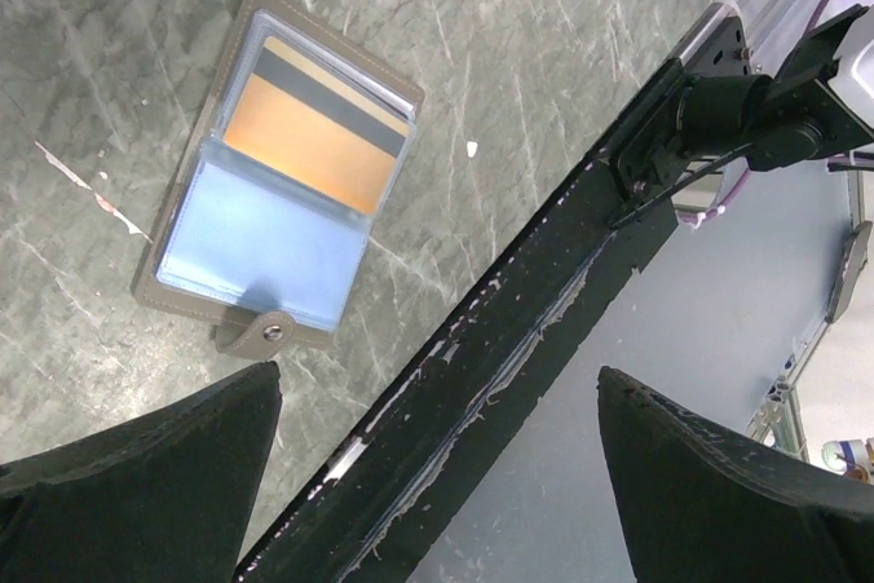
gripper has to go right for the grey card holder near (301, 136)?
No.
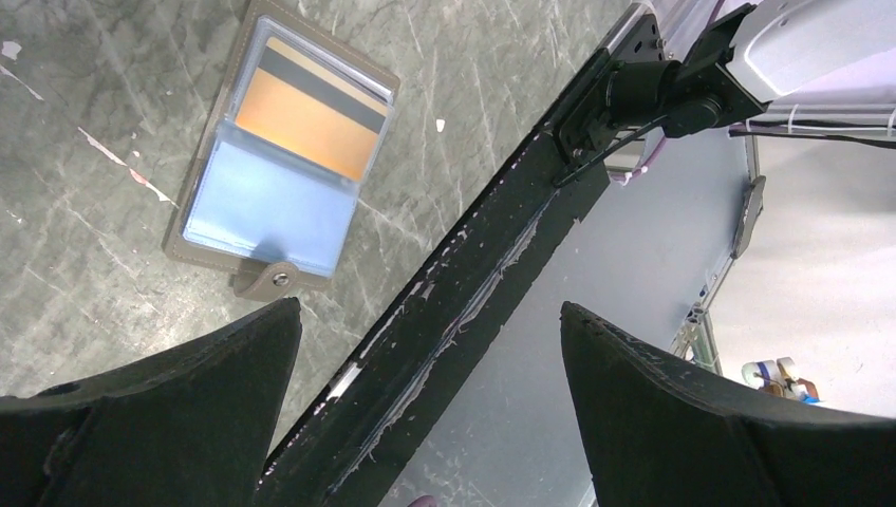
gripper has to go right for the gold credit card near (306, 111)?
No.
